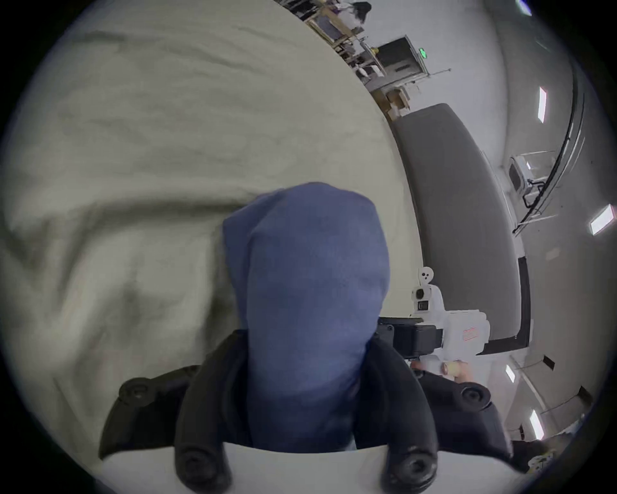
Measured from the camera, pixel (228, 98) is 11.7 centimetres away.
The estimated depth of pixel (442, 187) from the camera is 76.7 centimetres.
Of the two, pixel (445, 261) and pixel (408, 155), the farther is pixel (408, 155).
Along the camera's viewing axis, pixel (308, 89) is 22.0 centimetres out.
